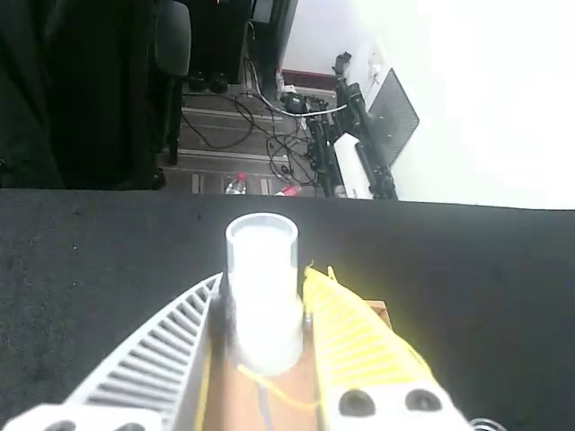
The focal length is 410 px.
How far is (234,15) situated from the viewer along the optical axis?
4.731 ft

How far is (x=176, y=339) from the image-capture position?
3.80 inches

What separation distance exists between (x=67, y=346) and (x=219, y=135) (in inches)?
47.55

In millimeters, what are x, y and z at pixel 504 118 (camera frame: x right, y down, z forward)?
(494, -200, 893)

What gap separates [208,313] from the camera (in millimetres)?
110

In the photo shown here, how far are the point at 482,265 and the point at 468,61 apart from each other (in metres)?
0.729

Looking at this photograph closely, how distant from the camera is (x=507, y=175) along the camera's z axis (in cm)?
88.1

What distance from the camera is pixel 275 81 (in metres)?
1.718

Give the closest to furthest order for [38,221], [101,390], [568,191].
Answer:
[101,390] → [38,221] → [568,191]

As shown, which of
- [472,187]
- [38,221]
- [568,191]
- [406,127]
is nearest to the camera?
[38,221]

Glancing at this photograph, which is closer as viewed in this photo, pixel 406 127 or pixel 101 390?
pixel 101 390

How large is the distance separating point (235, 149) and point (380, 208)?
1.023 metres

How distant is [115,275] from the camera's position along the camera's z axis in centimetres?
36.7

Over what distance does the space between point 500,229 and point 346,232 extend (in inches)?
8.11

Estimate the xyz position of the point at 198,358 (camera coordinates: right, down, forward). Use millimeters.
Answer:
(-18, 35, 96)

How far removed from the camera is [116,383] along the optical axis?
0.083 meters

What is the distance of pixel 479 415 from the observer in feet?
1.187

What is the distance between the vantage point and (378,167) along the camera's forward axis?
4.395 ft

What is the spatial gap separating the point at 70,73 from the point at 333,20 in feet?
3.860

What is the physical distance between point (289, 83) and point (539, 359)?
1469mm

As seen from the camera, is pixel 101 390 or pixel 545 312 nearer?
pixel 101 390

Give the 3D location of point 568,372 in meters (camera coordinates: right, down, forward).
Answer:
(0.291, 0.162, 0.406)

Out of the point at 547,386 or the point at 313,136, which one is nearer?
the point at 547,386
